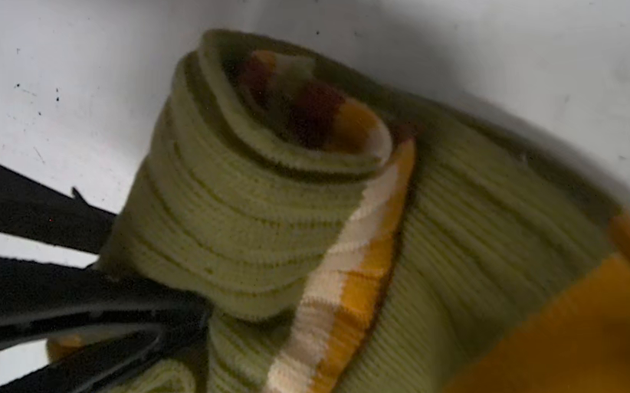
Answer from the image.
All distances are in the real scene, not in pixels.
est. distance the point at (267, 189) to the point at (75, 18):
0.18 m.
straight-line distance the point at (620, 194) to the point at (394, 193):
0.04 m.
the point at (267, 189) depth estimate:
0.10 m.
dist the point at (94, 42) to the point at (463, 134):
0.18 m.
more distant of the point at (75, 18) / the point at (463, 134):
The point at (75, 18).
